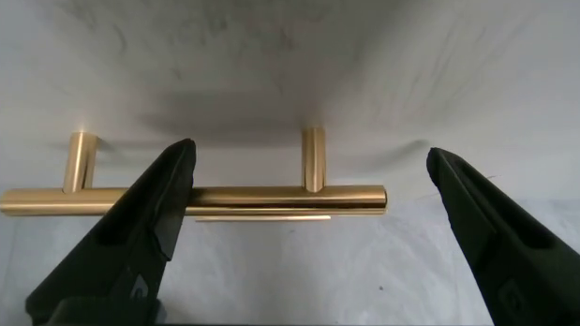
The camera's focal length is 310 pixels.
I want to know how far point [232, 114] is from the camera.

Point [232, 114] sits about 0.125 m away.

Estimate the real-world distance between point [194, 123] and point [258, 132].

Approximately 0.029 m.

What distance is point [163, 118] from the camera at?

0.129 m from the camera.

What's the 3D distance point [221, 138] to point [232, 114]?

Just about 0.029 m.

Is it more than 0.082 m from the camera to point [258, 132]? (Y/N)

Y

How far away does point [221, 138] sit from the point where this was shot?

I'd say 0.151 m.

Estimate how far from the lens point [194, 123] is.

It's roughly 0.133 m from the lens.

